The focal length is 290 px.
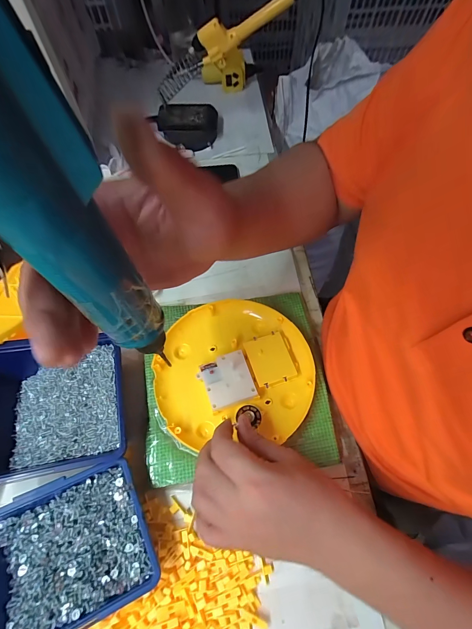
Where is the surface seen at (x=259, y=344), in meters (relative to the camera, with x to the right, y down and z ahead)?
(0.029, 0.041, 0.341)

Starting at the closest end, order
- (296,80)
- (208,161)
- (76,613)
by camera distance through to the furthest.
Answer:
1. (76,613)
2. (208,161)
3. (296,80)

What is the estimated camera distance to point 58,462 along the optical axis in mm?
276

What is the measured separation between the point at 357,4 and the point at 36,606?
6.414 ft

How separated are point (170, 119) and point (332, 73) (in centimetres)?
49.3

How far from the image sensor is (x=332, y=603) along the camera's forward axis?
24.6 centimetres

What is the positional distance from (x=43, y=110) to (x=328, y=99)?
0.787 meters

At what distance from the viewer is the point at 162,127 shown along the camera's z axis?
0.572m

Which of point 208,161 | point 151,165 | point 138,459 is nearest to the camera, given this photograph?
point 151,165

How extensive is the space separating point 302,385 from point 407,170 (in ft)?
0.740

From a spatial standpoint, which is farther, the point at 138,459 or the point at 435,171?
the point at 138,459

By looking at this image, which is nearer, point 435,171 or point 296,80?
point 435,171

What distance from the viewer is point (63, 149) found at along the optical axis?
86mm

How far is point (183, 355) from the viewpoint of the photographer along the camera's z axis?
1.178 ft

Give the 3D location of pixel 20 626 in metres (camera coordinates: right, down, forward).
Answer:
(-0.181, 0.263, 0.214)

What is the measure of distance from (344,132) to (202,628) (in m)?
0.499

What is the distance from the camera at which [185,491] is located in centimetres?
30.1

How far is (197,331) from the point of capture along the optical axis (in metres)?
0.367

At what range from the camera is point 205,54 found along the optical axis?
1.652 ft

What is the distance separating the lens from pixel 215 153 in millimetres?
570

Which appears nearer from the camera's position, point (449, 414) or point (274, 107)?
point (449, 414)

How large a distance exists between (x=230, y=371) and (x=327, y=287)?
3.316 ft

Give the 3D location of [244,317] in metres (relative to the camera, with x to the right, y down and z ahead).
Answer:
(0.012, 0.010, 0.376)
